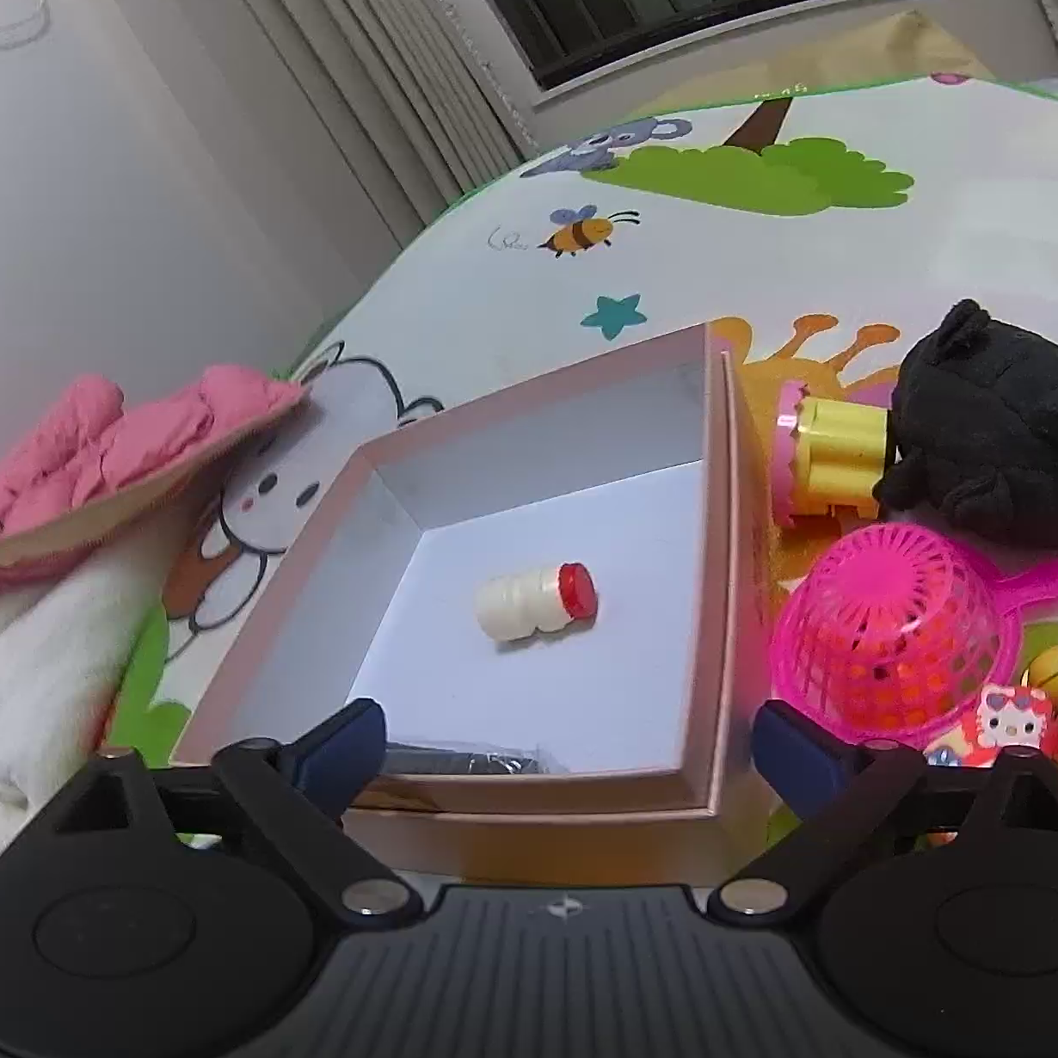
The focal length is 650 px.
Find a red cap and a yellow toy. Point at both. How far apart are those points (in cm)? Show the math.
Red cap: pixel (579, 590), depth ≈ 24.2 cm
Yellow toy: pixel (834, 449), depth ≈ 20.3 cm
Gap across the image ≈ 9.9 cm
Depth gap = 24.2 - 20.3 = 3.9 cm
Total distance = sqrt(gap across the image^2 + depth gap^2) = sqrt(9.9^2 + 3.9^2) = 10.6 cm
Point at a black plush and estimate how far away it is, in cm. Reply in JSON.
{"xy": [1011, 430], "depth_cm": 14.3}
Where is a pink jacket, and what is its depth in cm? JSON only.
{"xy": [92, 465], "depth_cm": 44.2}
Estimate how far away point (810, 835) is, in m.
0.07
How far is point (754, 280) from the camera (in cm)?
38.7
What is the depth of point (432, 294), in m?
0.49
